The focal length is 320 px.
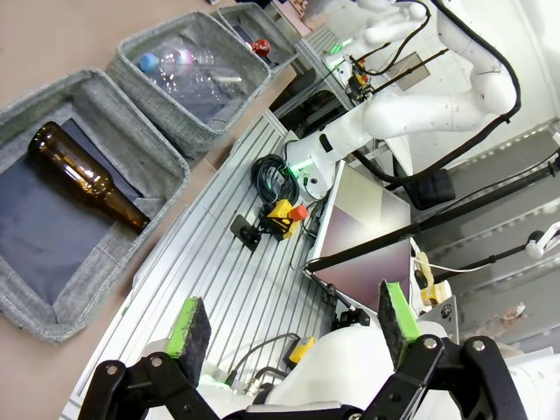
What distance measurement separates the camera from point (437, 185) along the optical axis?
2.349 meters

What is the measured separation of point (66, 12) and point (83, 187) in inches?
14.72

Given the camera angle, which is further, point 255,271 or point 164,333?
point 255,271

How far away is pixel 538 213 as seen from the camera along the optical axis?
2095 mm

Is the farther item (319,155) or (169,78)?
(319,155)

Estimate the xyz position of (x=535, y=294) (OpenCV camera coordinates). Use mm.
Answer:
(1884, 587, 1741)

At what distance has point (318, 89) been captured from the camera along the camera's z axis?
1.735 metres

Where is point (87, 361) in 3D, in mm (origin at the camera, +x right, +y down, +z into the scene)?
(-219, 166, 284)

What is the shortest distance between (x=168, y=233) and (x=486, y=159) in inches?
140.99

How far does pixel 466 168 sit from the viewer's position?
10.270ft

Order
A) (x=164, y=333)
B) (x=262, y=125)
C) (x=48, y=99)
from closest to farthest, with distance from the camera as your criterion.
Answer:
(x=48, y=99)
(x=164, y=333)
(x=262, y=125)

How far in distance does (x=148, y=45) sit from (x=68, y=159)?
280 mm

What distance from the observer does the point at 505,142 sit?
2.788 metres

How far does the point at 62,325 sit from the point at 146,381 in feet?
0.846

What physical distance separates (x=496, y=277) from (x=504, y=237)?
43.4 centimetres

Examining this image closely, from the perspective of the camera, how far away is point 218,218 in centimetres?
70.5

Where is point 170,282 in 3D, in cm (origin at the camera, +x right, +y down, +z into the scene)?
(-20.2, 12.3, 54.9)

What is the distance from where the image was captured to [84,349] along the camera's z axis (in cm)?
28.7

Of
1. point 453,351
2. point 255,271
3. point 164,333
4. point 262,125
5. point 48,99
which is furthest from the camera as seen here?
point 262,125

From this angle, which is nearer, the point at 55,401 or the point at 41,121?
the point at 55,401

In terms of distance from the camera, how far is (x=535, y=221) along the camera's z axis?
6.856 feet

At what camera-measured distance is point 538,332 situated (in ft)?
5.169

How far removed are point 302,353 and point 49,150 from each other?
653mm
